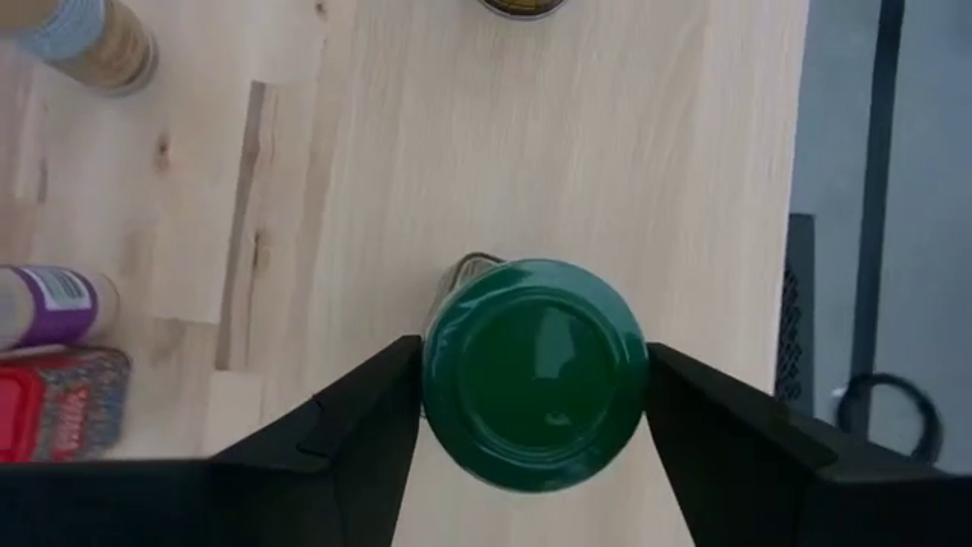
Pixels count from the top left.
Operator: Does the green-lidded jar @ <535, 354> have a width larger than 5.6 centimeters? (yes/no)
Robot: no
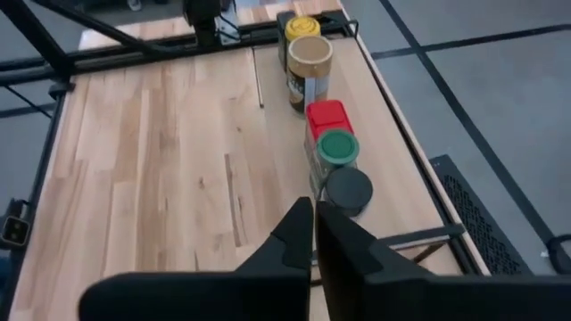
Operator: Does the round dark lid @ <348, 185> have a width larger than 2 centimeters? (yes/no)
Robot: yes
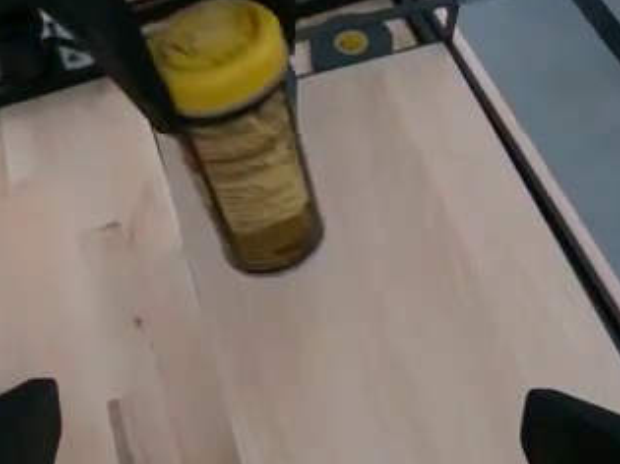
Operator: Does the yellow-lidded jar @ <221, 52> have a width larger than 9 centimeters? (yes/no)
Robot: no
